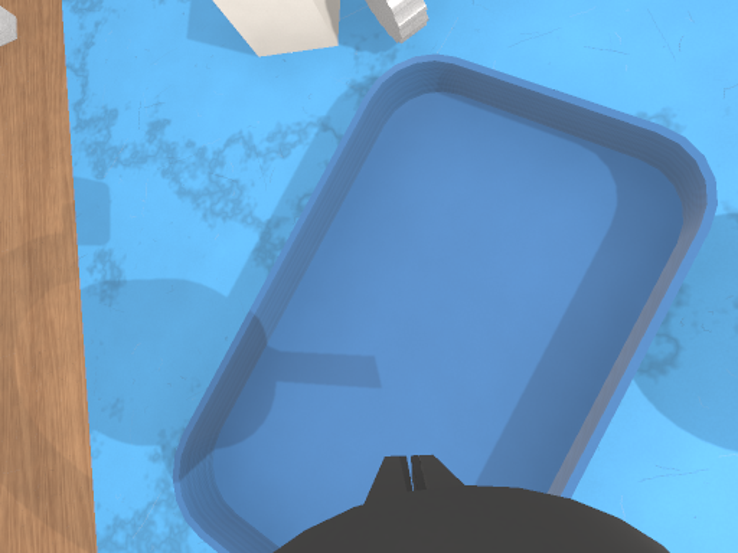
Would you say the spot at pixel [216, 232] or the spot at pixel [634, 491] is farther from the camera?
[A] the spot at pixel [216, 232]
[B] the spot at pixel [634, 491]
[A] the spot at pixel [216, 232]
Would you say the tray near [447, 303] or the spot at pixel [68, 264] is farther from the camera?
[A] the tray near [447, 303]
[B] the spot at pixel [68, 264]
[B] the spot at pixel [68, 264]
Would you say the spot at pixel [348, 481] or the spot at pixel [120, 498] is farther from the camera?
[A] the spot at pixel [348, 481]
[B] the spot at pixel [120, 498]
[B] the spot at pixel [120, 498]
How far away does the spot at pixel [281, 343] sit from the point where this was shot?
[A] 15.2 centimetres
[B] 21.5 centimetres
[B] 21.5 centimetres
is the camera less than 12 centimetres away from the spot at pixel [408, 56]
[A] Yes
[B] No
[B] No
